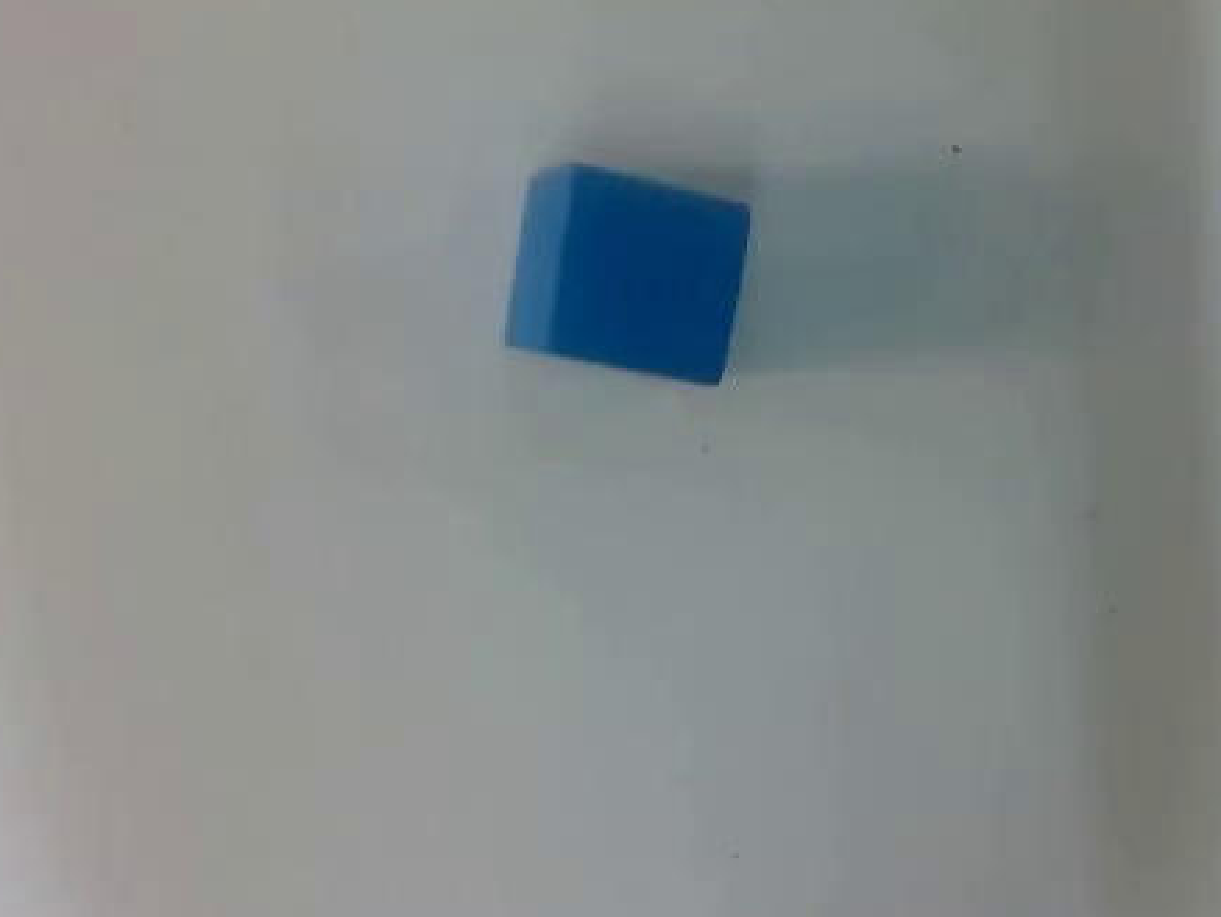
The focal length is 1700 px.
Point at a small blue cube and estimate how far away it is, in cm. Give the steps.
Pixel: (631, 277)
Endpoints: (520, 250), (739, 293)
Size in pixels = √((739 - 520)² + (293 - 250)²) = 223 px
True size ≈ 3.5 cm
Depth = focal length · true size / size in pixels = 1700 · 3.5 / 223 = 26.7 cm
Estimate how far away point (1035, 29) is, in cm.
31.6
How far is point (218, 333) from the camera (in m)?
0.27
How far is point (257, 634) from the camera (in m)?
0.27
